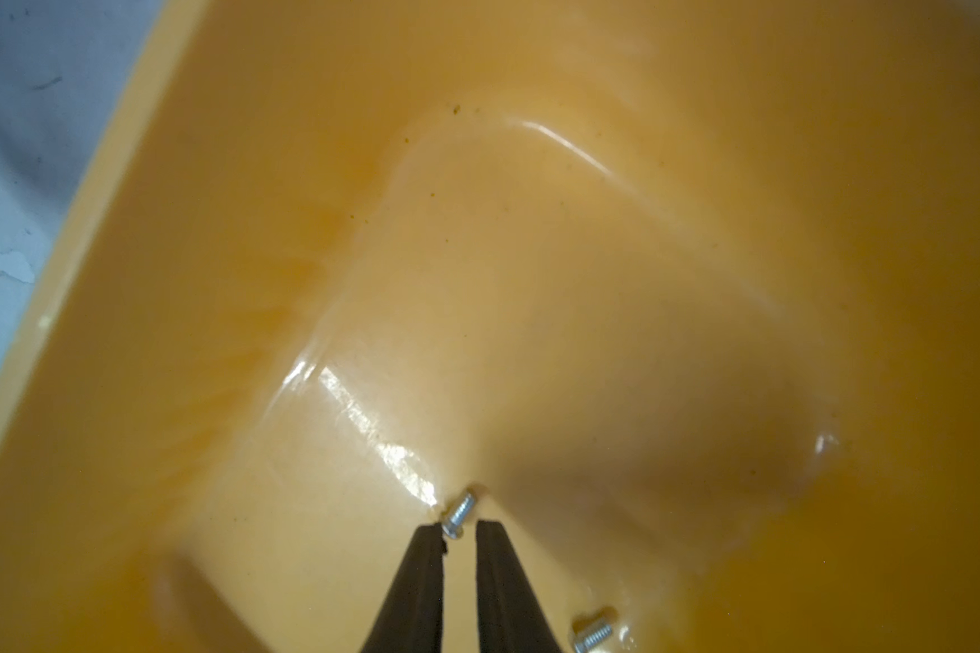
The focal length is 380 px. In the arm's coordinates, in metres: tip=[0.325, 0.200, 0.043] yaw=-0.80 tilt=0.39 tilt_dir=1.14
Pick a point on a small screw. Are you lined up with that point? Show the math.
Small screw: pixel (459, 510)
Where the gripper would land: (471, 486)
Offset right in the picture ≈ -0.003 m
Offset up in the picture ≈ -0.006 m
Picture right, in the arm's axes = (cos(yaw), sin(yaw)) = (cos(-0.80), sin(-0.80)) = (0.697, -0.717)
Picture up, in the arm's axes = (-sin(yaw), cos(yaw)) = (0.717, 0.697)
Move = offset right * picture right + offset up * picture up = -0.003 * (0.697, -0.717) + (-0.006) * (0.717, 0.697) = (-0.006, -0.002) m
Target = tip + move = (0.325, 0.200) + (-0.006, -0.002) = (0.319, 0.198) m
Length of the move = sqrt((-0.006)^2 + (-0.002)^2) = 0.006 m
Lined up (within 0.02 m)? 0.006 < 0.02, so yes
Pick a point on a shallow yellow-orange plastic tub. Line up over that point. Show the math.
Shallow yellow-orange plastic tub: pixel (590, 258)
Where the gripper would land: (471, 486)
Offset right in the picture ≈ 0.034 m
Offset up in the picture ≈ 0.068 m
Picture right, in the arm's axes = (cos(yaw), sin(yaw)) = (cos(-0.80), sin(-0.80)) = (0.697, -0.717)
Picture up, in the arm's axes = (-sin(yaw), cos(yaw)) = (0.717, 0.697)
Move = offset right * picture right + offset up * picture up = 0.034 * (0.697, -0.717) + 0.068 * (0.717, 0.697) = (0.072, 0.023) m
Target = tip + move = (0.325, 0.200) + (0.072, 0.023) = (0.397, 0.223) m
Length of the move = sqrt(0.072^2 + 0.023^2) = 0.076 m
Lined up before moving (within 0.02 m)? 0.076 >= 0.02, so no
